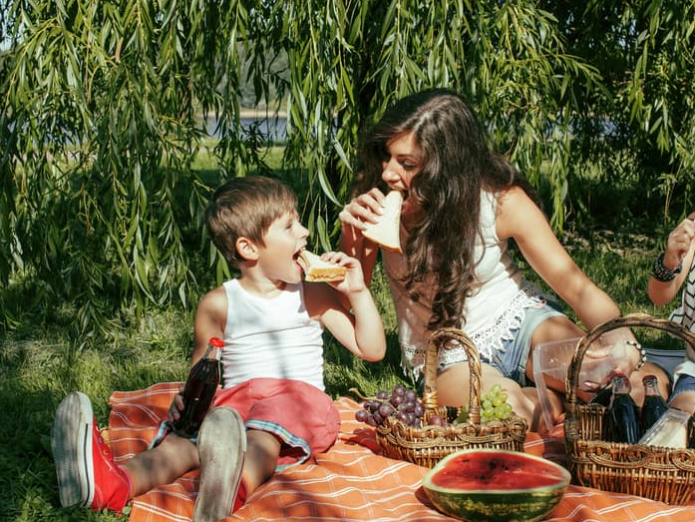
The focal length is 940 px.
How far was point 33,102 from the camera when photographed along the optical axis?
3.63m

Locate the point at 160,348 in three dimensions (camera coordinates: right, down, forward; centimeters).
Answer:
(-83, 39, 420)

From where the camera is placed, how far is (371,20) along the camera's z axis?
4059mm

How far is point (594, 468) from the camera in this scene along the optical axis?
8.63 feet

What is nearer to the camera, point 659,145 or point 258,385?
point 258,385

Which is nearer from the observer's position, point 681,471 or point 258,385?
point 681,471

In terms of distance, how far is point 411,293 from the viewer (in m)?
3.30

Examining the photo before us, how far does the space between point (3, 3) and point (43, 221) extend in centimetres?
100

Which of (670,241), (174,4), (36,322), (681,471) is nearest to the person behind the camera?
(681,471)

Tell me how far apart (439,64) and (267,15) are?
750 mm

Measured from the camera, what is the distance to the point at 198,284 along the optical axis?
4805 millimetres

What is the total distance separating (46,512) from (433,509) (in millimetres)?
1056

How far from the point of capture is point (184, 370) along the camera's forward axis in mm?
3920

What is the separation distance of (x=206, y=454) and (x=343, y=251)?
3.48ft

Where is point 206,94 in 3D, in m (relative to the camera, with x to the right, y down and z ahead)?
(-0.58, -0.69, 3.92)

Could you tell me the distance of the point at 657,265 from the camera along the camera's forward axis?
10.2ft

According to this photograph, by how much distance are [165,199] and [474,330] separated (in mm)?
1389

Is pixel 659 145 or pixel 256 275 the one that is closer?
pixel 256 275

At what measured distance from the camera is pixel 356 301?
2995mm

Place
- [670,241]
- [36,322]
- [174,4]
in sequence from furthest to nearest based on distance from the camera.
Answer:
[36,322], [174,4], [670,241]

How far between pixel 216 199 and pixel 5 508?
1.11 metres

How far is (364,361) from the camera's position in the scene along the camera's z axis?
3.99 m

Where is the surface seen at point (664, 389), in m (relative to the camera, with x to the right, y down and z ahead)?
(1.09, 0.44, 3.19)
